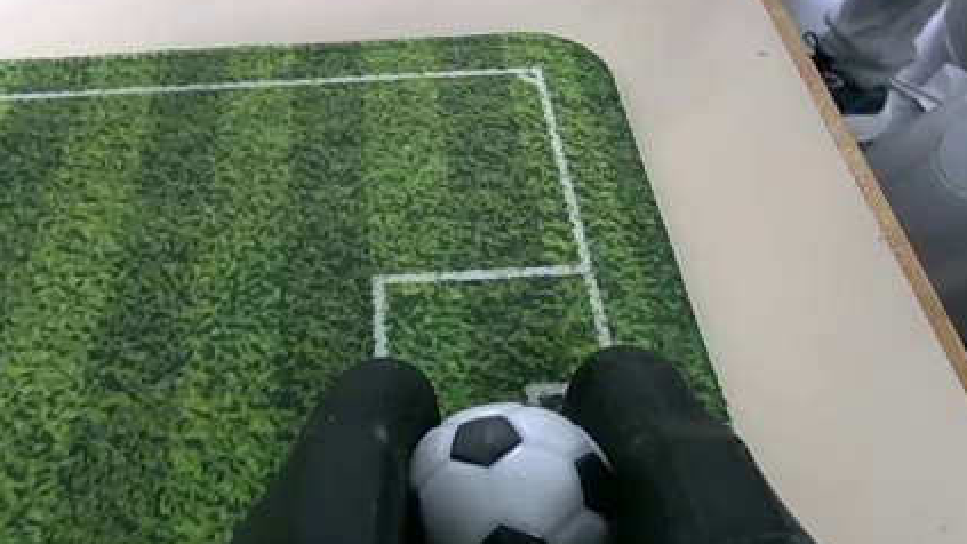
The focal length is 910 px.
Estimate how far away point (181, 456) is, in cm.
10.6
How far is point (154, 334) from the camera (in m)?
0.12
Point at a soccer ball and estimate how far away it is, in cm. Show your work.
Location: (508, 515)
Edge pixels: (422, 524), (611, 512)
Apparent size = √((611 − 422)² + (524 − 512)²) = 189 px
Actual size ≈ 1.6 cm
Depth = focal length × actual size / apparent size = 910 × 1.6 / 189 = 7.7 cm
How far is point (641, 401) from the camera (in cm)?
8.2
